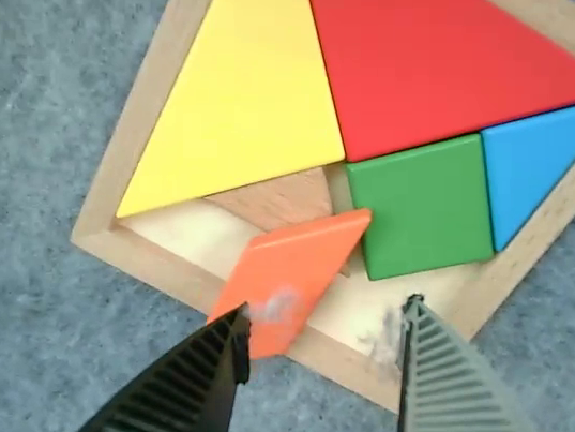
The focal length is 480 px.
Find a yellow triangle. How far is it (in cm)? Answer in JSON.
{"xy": [247, 117], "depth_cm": 12.7}
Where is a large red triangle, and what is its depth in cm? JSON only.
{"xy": [428, 66], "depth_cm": 12.0}
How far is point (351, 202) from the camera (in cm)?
13.7
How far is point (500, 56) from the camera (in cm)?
11.8
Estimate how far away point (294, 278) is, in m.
0.134
